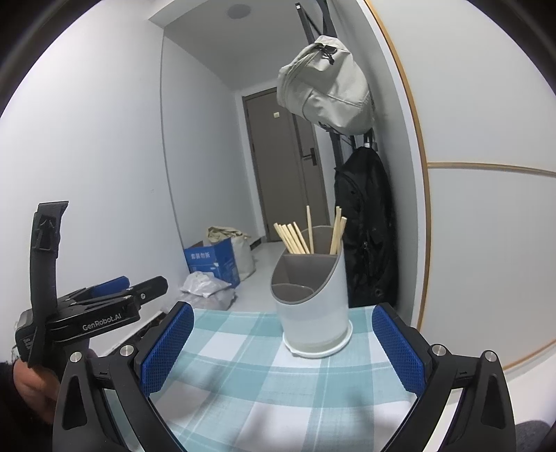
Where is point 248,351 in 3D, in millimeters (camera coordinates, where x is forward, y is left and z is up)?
(328, 59, -186)

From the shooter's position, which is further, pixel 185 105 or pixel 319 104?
pixel 185 105

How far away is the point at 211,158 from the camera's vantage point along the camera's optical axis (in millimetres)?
1885

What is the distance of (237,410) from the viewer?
0.678ft

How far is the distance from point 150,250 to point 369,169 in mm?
1272

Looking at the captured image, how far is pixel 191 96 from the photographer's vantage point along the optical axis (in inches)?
60.68

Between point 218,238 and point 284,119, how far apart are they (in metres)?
1.711

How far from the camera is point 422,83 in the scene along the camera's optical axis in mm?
218

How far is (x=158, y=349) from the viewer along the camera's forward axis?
69 mm

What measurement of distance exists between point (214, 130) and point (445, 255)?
2.249 m

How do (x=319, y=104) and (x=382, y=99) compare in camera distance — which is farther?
(x=319, y=104)

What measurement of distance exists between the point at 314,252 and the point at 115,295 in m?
0.289

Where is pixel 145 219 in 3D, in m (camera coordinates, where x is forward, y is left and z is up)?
(1.137, 0.861, 0.141)

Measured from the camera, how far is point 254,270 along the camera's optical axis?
1843 mm

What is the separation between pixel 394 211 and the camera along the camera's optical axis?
46.8 centimetres

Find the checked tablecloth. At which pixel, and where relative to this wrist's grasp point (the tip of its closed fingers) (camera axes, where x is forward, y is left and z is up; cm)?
(261, 375), offset (14.1, 3.4, -15.9)

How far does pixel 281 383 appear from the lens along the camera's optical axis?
0.250 m

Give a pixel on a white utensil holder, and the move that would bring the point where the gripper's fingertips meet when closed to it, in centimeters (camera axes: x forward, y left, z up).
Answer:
(312,298), offset (13.1, -3.6, -3.5)

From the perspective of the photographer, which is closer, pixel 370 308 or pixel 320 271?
pixel 320 271
